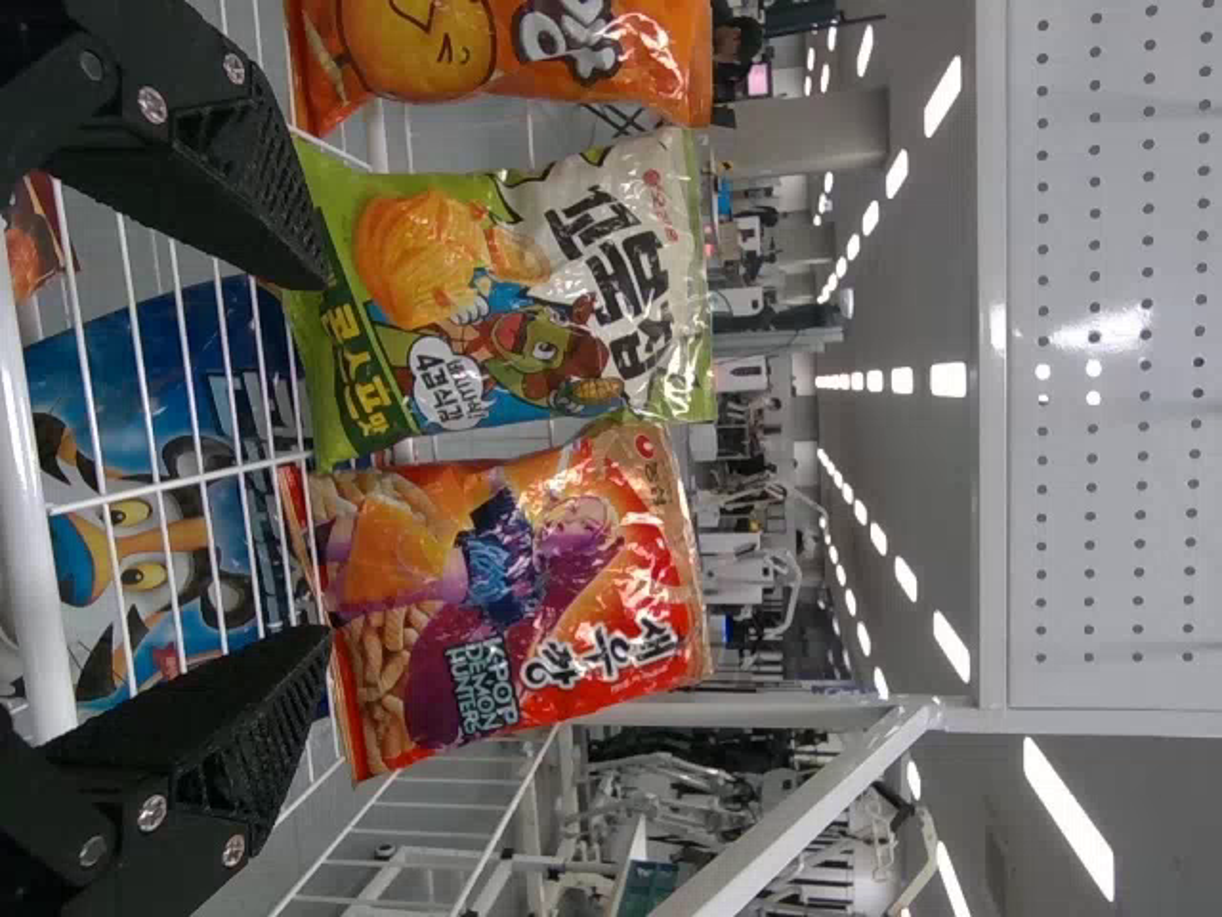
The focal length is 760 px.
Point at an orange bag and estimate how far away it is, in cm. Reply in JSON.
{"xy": [642, 52], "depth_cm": 39.2}
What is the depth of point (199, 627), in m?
0.425
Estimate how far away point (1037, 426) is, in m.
0.401
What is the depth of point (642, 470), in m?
0.434
